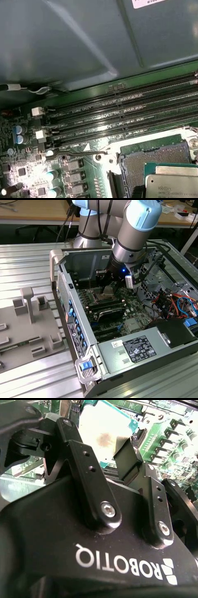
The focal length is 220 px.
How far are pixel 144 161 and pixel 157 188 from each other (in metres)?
0.04

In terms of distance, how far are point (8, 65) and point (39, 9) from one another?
0.06m

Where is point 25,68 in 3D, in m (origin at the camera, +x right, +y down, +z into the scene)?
(-0.046, -0.019, 0.149)

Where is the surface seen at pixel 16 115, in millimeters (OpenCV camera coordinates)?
(-78, 15, 223)

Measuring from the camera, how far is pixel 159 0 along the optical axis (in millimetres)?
93

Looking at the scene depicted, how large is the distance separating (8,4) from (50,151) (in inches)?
5.61

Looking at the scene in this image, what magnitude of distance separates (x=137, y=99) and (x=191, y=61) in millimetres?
56

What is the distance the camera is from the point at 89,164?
7.73 inches

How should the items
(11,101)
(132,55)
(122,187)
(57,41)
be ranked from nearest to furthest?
(57,41) < (132,55) < (122,187) < (11,101)

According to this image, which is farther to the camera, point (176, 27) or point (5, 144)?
point (5, 144)

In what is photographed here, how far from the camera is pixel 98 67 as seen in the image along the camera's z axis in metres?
0.17

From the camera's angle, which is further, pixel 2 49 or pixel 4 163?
pixel 4 163

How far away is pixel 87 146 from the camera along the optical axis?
199mm

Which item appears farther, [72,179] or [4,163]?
[4,163]

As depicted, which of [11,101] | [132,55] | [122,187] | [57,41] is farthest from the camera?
[11,101]

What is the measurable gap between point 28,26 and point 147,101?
11.8 cm

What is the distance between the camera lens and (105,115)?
198 millimetres

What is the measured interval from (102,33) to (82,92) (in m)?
0.10

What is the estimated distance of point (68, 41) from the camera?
0.12 meters

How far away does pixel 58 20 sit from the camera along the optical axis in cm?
9.7

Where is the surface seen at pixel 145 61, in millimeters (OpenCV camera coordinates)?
(36, -29, 169)

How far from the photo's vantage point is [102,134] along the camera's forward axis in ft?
0.64

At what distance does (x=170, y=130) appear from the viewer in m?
0.18
